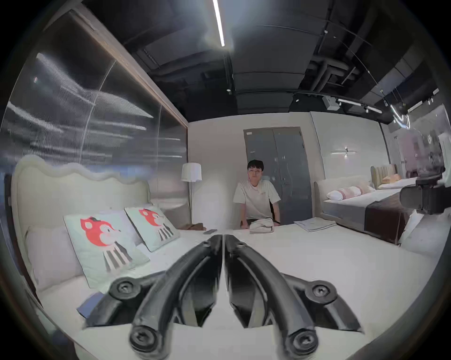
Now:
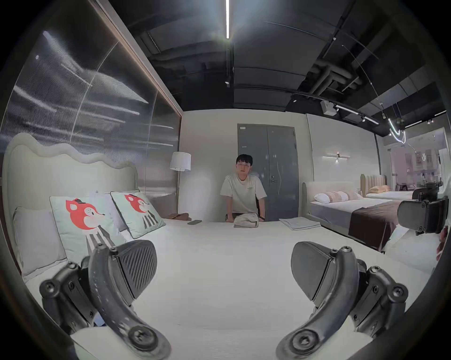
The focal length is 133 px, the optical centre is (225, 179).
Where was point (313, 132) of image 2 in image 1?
[319, 129]
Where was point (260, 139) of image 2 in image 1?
[267, 142]
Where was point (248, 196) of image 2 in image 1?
[261, 201]
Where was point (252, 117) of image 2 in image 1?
[257, 121]
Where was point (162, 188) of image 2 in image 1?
[174, 200]
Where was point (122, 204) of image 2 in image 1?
[136, 219]
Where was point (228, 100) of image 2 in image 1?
[231, 107]
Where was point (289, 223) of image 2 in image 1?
[304, 225]
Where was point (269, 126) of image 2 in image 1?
[275, 128]
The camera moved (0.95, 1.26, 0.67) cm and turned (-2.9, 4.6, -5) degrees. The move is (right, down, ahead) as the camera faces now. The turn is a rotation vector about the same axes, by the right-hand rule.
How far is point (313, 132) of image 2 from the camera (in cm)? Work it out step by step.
Same point in image 1: (319, 129)
Lens distortion: too large to triangulate
Depth ≈ 283.6 cm
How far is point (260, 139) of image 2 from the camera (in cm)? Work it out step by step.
Same point in image 1: (267, 142)
Lens distortion: small
With the camera's turn undone = (267, 142) rotated by (2.9, -4.6, 5) degrees = (259, 139)
Parallax in x = 259 − 260 = -1 px, too small to triangulate
Depth ≈ 289.7 cm
